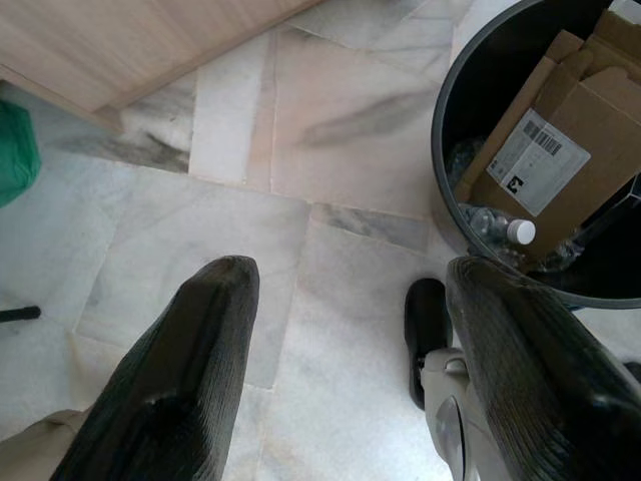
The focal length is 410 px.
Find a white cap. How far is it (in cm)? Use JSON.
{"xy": [522, 230], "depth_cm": 49.0}
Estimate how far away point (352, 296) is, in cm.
65.8
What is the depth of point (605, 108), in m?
0.403
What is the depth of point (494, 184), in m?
0.527
